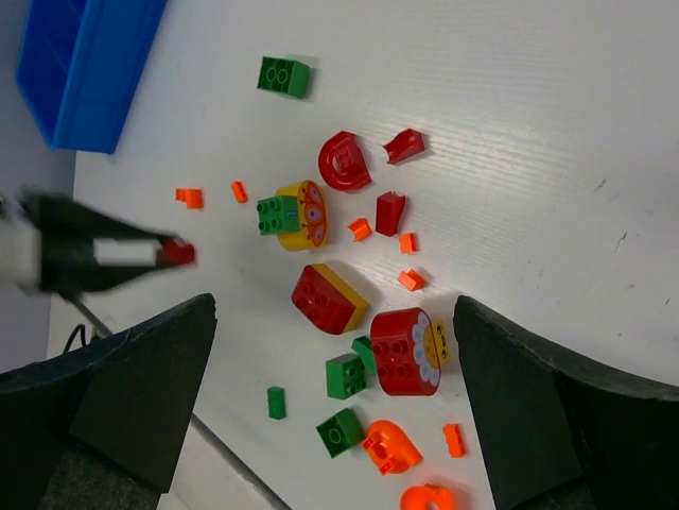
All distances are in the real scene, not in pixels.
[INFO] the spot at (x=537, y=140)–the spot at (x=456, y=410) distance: 21.0 cm.
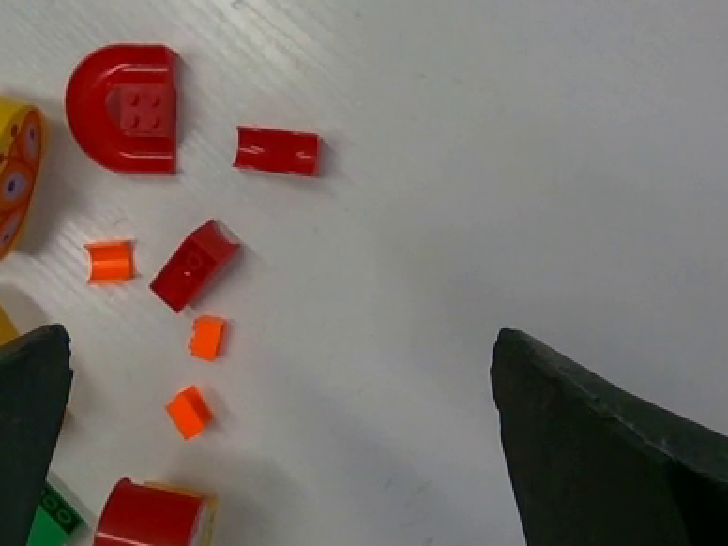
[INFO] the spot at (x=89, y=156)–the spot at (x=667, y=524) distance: 24.8 cm.
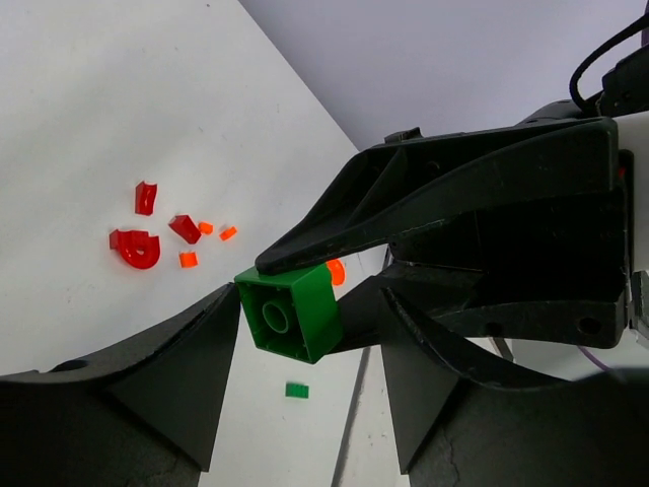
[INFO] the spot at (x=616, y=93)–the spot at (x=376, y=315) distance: 15.0 cm.
